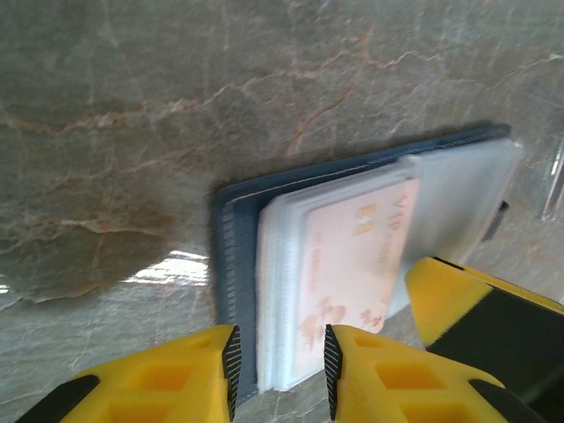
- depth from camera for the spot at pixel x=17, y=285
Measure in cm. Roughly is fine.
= 8
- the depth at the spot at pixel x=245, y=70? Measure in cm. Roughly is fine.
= 9
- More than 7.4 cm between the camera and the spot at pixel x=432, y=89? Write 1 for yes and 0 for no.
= 1
